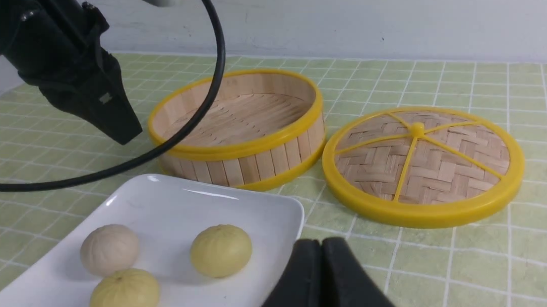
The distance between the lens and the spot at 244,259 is 16.6 in.
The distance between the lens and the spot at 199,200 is 20.8 in.
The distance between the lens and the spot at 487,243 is 16.3 in.
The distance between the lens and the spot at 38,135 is 29.7 in.
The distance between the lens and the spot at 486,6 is 27.6 in.
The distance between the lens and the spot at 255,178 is 20.7 in.
